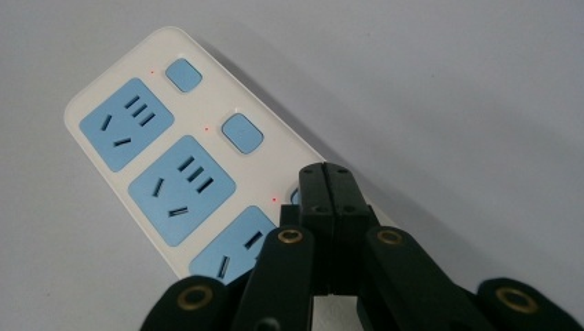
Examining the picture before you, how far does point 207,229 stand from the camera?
0.364 ft

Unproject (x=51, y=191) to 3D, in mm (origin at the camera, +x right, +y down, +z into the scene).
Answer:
(-129, 14, 159)

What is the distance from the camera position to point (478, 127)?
138 millimetres

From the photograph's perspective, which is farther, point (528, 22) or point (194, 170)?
point (528, 22)

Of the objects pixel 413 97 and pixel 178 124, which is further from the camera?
pixel 413 97

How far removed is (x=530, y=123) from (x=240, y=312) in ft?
0.499

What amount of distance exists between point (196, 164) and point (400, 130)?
3.73 inches

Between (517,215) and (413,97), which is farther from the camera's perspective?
(413,97)

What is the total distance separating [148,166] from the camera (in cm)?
12.2

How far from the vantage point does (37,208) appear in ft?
0.516

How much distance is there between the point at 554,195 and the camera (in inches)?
4.95

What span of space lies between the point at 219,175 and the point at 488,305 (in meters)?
0.092

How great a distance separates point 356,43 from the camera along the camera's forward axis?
6.30 inches

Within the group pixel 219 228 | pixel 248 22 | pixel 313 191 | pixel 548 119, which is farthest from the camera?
pixel 248 22

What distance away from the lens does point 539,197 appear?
0.126 metres

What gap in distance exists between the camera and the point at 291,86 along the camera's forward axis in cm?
15.8

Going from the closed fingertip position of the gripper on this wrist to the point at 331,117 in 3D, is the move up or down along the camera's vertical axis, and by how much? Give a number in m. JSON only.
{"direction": "up", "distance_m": 0.030}

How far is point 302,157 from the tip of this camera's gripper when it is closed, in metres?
0.011

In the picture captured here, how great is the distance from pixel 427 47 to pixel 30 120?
0.227 meters

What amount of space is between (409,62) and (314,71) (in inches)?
1.91

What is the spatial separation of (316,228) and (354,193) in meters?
0.016

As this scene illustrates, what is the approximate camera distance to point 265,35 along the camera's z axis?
0.556ft

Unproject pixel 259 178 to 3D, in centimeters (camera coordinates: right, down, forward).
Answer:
(-1.2, 0.5, 11.4)

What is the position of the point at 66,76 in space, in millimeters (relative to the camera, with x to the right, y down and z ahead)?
(-137, -54, 181)

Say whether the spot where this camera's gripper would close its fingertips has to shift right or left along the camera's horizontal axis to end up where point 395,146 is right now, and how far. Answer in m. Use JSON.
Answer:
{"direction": "right", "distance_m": 0.041}

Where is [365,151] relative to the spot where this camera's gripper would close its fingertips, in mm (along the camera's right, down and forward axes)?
(27, -13, 31)

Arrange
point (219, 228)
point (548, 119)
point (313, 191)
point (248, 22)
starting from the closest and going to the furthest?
1. point (313, 191)
2. point (219, 228)
3. point (548, 119)
4. point (248, 22)
